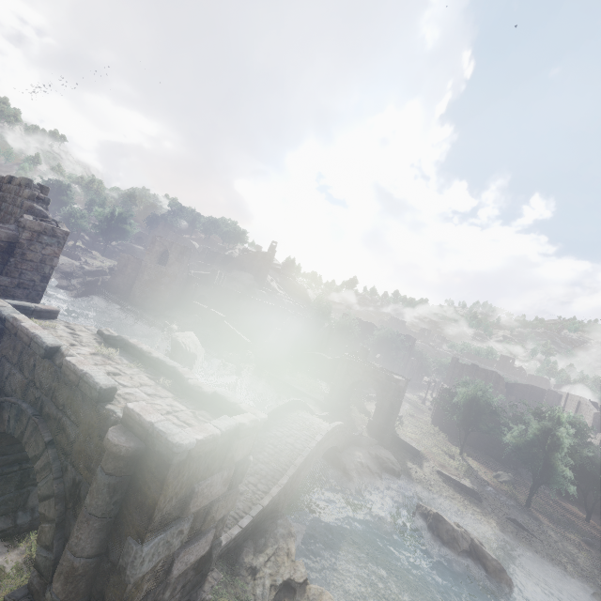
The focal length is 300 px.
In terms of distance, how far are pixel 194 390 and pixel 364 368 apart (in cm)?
2924

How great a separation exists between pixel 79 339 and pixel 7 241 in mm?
5808

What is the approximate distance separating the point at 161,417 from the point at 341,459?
21.5 metres

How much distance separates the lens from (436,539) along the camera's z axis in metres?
19.2

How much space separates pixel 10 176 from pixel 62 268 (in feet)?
142

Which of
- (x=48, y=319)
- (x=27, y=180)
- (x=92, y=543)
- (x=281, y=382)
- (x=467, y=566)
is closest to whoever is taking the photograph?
(x=92, y=543)

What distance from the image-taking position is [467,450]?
3825cm

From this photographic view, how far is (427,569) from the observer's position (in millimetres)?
18109

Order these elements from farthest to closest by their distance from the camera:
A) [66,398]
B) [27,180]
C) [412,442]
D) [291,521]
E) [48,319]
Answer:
[412,442], [291,521], [27,180], [48,319], [66,398]

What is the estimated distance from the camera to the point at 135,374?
23.7 ft

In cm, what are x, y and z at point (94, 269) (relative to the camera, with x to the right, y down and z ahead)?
(-3507, -519, 5112)

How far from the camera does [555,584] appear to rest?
2059 centimetres

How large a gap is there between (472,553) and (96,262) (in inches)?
2768

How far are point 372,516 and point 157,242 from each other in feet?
151

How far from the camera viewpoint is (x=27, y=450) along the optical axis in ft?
19.6

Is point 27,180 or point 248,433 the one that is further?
point 27,180

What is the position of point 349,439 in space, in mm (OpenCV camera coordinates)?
(4109, 11545, 25047)

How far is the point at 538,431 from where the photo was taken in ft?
92.3

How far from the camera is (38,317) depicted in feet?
28.7

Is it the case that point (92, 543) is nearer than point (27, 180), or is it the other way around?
point (92, 543)

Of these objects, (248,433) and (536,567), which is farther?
(536,567)

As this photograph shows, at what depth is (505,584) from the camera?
17688mm

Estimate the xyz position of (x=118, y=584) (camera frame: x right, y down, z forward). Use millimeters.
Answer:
(-2667, 4169, 4410)
